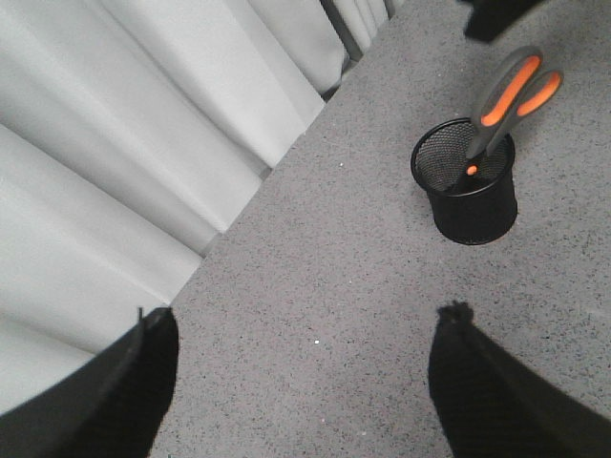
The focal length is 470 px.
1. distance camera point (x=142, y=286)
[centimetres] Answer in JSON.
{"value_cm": 53.3}
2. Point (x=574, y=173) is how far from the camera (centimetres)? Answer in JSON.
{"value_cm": 47.7}
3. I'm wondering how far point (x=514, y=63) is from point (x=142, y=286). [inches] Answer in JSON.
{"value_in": 16.9}
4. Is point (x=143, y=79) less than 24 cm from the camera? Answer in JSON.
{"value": false}
